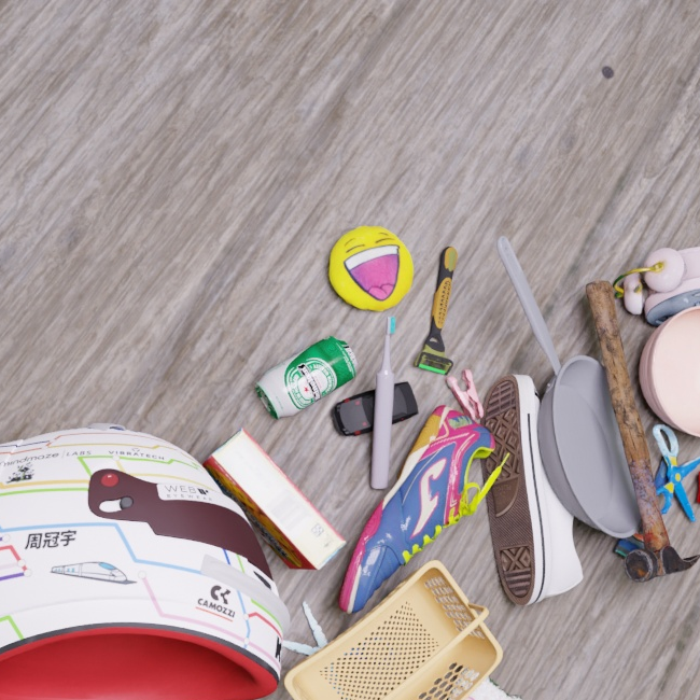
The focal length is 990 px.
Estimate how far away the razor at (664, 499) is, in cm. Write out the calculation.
Edge pixels: (667, 460), (616, 555)
Real size across the line of sight ≈ 12.5 cm
Size in the image = √((667 − 616)² + (555 − 460)²) = 108 px
Depth = focal length × real size ÷ size in the image = 990 × 12.5 ÷ 108 = 114.6 cm
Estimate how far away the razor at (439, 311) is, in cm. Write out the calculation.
Edge pixels: (456, 250), (427, 371)
Real size across the line of sight ≈ 13.8 cm
Size in the image = √((456 − 427)² + (371 − 250)²) = 124 px
Depth = focal length × real size ÷ size in the image = 990 × 13.8 ÷ 124 = 110.2 cm
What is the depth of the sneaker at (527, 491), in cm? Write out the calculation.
Edge pixels: (505, 376), (543, 600)
Real size across the line of sight ≈ 24.7 cm
Size in the image = √((543 − 505)² + (600 − 376)²) = 227 px
Depth = focal length × real size ÷ size in the image = 990 × 24.7 ÷ 227 = 107.7 cm
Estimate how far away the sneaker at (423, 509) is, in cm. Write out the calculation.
Edge pixels: (465, 413), (347, 613)
Real size across the line of sight ≈ 23.7 cm
Size in the image = √((465 − 347)² + (613 − 413)²) = 232 px
Depth = focal length × real size ÷ size in the image = 990 × 23.7 ÷ 232 = 101.1 cm
